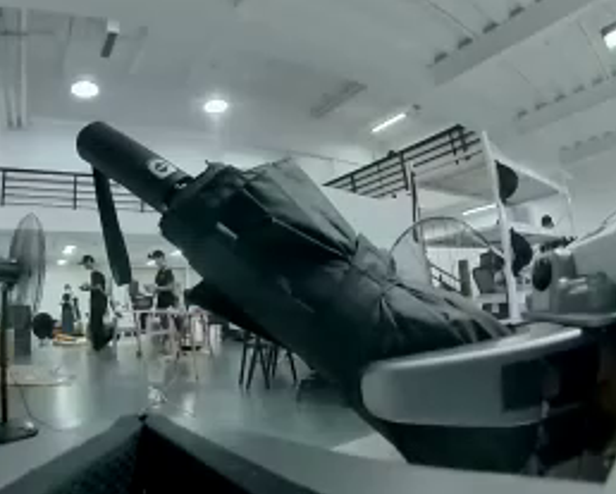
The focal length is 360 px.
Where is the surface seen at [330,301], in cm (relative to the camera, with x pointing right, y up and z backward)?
(1.1, -2.5, -17.6)

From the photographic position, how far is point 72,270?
4832mm

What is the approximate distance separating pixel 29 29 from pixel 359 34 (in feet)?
15.019

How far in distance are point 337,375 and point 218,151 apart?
6.157 m

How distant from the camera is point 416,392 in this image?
159 millimetres

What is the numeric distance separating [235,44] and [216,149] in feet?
13.138

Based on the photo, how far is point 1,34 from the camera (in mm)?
3370

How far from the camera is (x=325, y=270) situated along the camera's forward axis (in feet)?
0.589

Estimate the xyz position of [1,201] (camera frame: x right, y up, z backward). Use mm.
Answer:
(-4774, 732, -4285)

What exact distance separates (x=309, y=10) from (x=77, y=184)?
482.9 centimetres

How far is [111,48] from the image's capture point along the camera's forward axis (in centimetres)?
423.7

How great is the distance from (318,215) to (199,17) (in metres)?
2.133

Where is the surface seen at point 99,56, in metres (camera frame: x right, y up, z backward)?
(-2.861, 2.950, -4.339)

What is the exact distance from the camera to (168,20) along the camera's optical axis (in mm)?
1724

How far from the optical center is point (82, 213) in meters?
5.062

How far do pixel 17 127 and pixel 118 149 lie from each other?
22.324 feet

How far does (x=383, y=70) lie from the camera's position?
2.835 m

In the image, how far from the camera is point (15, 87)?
424.9cm
